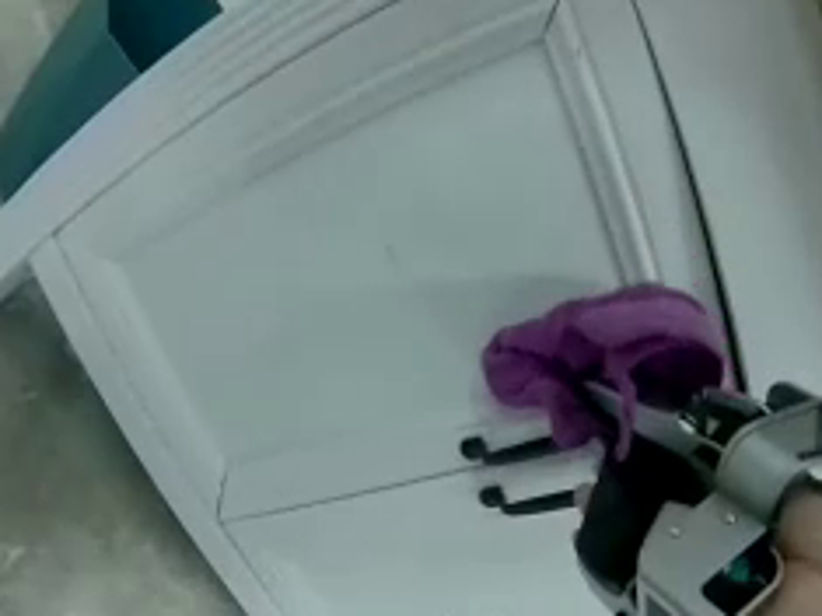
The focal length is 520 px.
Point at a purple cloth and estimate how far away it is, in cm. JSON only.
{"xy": [652, 344], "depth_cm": 27.2}
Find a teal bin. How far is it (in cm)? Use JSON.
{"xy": [145, 8], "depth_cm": 46.3}
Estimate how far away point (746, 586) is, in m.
0.160
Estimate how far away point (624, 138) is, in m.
0.261
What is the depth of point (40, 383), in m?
0.495
